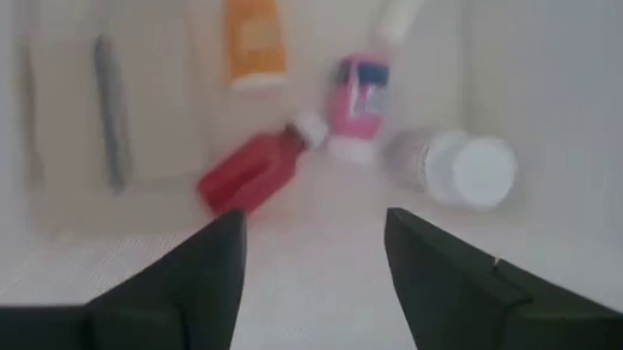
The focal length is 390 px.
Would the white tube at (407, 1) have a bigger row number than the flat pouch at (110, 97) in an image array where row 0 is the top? No
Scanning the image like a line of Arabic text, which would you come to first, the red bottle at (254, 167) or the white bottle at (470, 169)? The white bottle
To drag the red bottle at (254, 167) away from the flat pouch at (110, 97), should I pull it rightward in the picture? Yes
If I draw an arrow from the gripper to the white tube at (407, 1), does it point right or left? Right
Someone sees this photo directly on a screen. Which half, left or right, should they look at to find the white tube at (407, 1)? Right
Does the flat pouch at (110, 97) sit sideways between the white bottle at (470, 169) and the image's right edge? No
